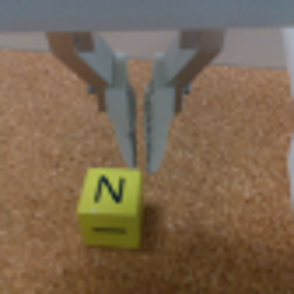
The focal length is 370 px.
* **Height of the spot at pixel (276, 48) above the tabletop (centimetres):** 2
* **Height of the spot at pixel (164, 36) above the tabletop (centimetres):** 2
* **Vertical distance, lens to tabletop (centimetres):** 20
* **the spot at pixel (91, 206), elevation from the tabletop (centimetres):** 3
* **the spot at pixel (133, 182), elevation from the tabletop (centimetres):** 4
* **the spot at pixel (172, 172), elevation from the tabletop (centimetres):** 0
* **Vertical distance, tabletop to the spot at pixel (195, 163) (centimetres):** 0
